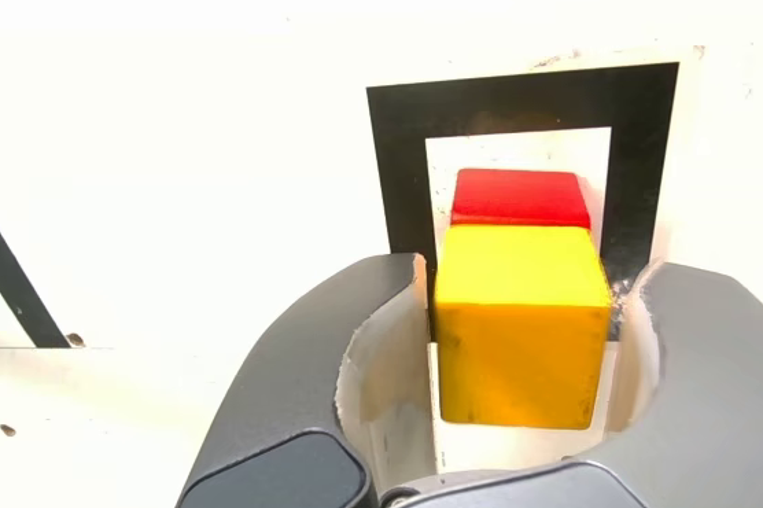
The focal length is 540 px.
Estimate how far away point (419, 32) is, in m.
0.165
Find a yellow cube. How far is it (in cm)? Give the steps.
Location: (523, 294)
Edges: (437, 324), (607, 328)
Span in the image = √((607 - 437)² + (328 - 324)²) = 170 px
Physical span ≈ 3.7 cm
Depth = focal length × physical span / span in the image = 540 × 3.7 / 170 = 11.8 cm
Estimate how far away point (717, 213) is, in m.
0.185
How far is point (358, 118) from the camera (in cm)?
18.2
